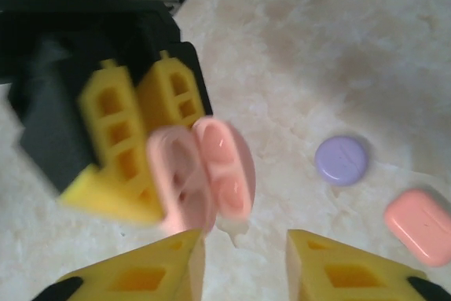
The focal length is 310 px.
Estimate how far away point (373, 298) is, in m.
0.06
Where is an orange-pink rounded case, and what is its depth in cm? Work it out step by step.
Location: (427, 225)
Edge pixels: (406, 247), (444, 209)
Size in the image = √((444 − 406)² + (247 − 209)²) = 54 px
Real size ≈ 4.4 cm
Distance = focal length × real size / size in the image = 310 × 4.4 / 54 = 25.3 cm
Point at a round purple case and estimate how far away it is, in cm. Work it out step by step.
Location: (342, 161)
Edge pixels: (316, 166), (368, 155)
Size in the image = √((368 − 316)² + (166 − 155)²) = 53 px
Real size ≈ 5.0 cm
Distance = focal length × real size / size in the image = 310 × 5.0 / 53 = 29.2 cm
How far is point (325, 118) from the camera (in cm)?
33.4
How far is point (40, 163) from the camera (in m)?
0.12
